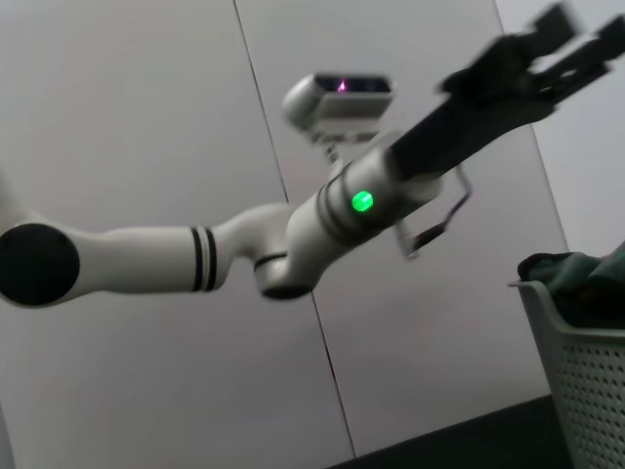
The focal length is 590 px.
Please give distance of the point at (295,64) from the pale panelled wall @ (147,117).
0.217 m
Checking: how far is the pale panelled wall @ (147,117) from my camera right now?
0.789 m
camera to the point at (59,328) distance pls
0.757 m
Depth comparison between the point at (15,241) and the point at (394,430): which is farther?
the point at (394,430)
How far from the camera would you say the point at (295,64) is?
0.839 m
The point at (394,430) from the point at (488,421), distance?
0.129 m
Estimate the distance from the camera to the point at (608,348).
0.404 m
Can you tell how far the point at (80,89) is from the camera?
0.773 m
